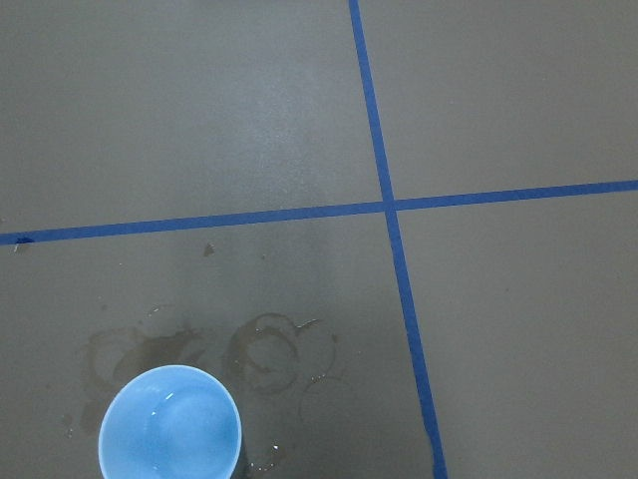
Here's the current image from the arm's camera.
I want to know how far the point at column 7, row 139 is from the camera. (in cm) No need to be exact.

41cm

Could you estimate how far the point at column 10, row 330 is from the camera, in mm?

348mm

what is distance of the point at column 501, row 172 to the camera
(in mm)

412mm

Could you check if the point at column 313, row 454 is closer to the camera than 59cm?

yes

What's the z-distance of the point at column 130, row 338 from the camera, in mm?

349mm

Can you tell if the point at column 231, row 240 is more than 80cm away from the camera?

no

